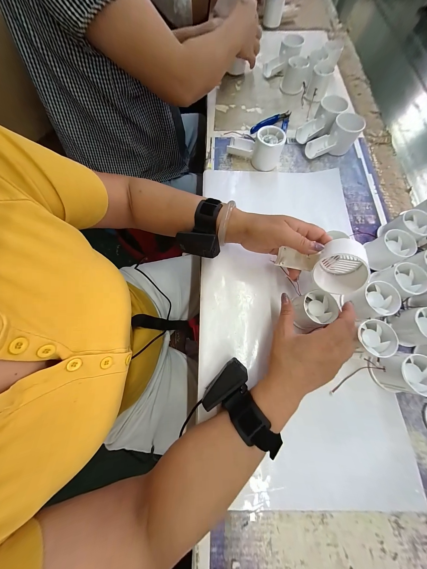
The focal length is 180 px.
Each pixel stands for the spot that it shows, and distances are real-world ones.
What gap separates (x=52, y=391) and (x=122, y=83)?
555 millimetres

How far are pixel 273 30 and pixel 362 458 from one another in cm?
110.9

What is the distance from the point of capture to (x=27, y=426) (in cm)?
15.1

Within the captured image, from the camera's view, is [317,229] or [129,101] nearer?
[317,229]

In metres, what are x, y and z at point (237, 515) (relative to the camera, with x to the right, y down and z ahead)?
(0.030, 0.289, 0.230)

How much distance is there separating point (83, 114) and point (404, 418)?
2.718 ft

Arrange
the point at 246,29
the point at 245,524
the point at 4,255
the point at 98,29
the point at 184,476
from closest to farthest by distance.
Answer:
the point at 4,255 → the point at 184,476 → the point at 245,524 → the point at 98,29 → the point at 246,29

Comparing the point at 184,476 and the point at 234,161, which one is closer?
the point at 184,476

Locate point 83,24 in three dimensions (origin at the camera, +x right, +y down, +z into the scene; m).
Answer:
(-0.198, -0.395, 0.280)

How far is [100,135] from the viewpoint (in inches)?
18.24

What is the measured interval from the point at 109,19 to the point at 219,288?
442mm

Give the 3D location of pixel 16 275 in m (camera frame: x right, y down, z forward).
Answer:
(-0.164, -0.008, 0.153)

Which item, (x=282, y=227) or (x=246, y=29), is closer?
(x=282, y=227)

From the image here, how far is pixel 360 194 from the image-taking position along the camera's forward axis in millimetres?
390

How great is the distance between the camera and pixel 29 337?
6.18 inches

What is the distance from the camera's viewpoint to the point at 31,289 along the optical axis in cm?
16.1

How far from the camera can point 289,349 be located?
230 mm

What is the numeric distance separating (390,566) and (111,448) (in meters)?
0.446

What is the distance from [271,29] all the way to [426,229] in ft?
2.644

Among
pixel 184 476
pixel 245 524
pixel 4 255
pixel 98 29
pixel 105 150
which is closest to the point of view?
pixel 4 255

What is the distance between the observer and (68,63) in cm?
34.1

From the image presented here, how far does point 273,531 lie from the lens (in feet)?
0.742

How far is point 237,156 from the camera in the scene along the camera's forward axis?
1.365ft
